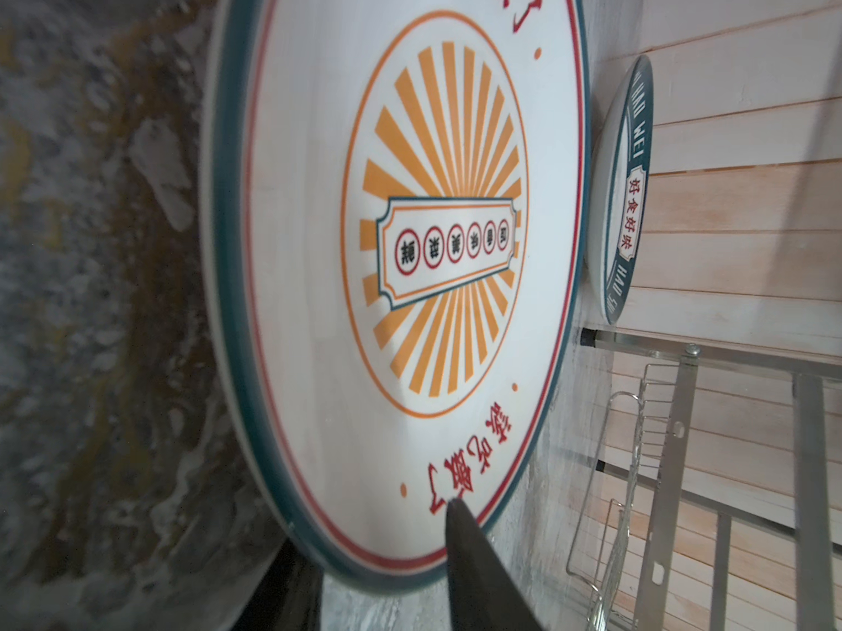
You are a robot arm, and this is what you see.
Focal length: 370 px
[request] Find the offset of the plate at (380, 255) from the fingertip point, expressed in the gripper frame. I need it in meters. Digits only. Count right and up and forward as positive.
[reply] [-0.002, +0.054, +0.034]
